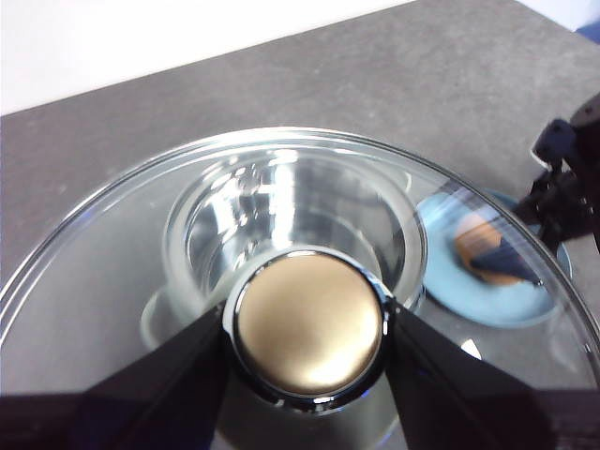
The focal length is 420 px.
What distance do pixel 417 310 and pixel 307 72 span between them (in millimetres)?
501

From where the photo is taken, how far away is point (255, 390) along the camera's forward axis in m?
0.099

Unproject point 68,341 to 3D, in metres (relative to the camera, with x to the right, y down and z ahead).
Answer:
(-0.257, 0.125, 0.461)

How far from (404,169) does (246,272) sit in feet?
0.362

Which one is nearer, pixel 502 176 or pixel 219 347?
pixel 219 347

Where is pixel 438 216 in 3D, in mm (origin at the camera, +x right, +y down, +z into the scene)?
(60, -4, 195)

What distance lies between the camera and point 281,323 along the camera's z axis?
0.103 meters

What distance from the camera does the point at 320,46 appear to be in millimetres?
850

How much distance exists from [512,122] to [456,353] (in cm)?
73.1

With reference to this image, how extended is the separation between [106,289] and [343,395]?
43.6 centimetres

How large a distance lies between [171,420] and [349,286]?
0.050 meters

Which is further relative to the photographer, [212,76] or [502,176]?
[212,76]

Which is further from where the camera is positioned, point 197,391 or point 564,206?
point 564,206

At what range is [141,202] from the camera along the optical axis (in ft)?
0.620

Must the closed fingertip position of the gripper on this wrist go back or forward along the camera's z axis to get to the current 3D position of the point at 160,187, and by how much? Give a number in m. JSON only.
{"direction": "forward", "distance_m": 0.056}

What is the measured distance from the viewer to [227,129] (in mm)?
682

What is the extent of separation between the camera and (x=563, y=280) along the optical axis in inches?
6.53

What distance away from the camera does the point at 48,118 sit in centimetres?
68.7

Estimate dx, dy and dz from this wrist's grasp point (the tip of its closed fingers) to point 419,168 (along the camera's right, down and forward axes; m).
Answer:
(0.051, -0.053, 0.061)

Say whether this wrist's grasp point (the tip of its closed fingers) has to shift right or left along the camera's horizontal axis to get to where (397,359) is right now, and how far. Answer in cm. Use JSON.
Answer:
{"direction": "right", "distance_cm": 2.3}

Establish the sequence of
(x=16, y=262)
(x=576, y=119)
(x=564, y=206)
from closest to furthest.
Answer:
(x=576, y=119), (x=564, y=206), (x=16, y=262)

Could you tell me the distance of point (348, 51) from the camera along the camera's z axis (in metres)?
0.843

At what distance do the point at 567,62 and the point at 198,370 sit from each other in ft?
3.243

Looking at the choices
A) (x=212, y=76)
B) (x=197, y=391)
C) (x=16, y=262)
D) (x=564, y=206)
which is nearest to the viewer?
(x=197, y=391)

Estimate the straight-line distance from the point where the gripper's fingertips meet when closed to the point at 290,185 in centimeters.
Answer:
8.2

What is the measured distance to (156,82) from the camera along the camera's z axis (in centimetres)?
75.7

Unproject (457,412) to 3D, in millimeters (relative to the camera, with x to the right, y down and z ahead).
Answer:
(27, 34, 78)
